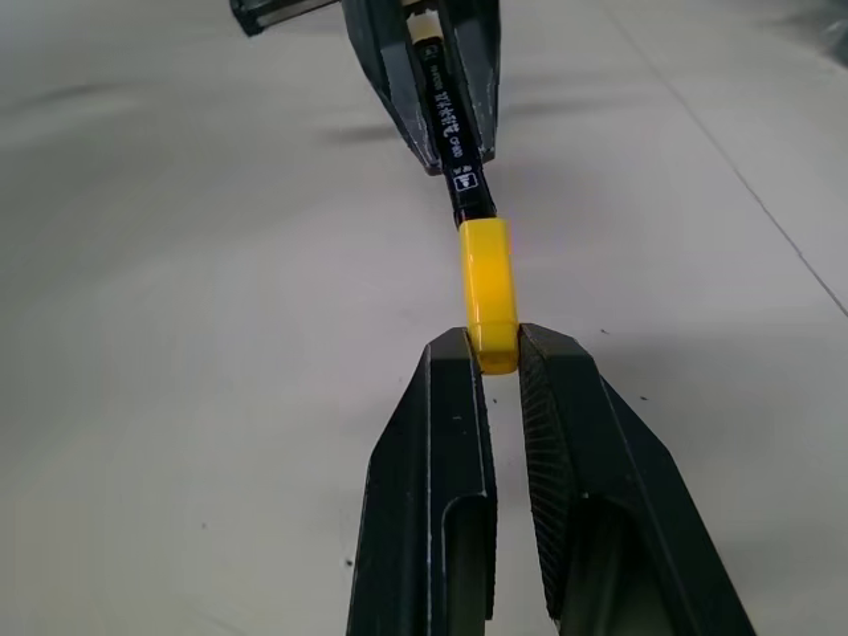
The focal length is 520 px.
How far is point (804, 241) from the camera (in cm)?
26.4
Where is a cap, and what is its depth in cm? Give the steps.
Pixel: (486, 293)
Endpoints: (482, 219), (498, 374)
Apparent size = √((498 - 482)² + (374 - 219)²) = 156 px
Real size ≈ 3.1 cm
Distance = focal length · real size / apparent size = 520 · 3.1 / 156 = 10.3 cm
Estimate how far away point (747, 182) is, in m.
0.28
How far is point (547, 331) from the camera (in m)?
0.09
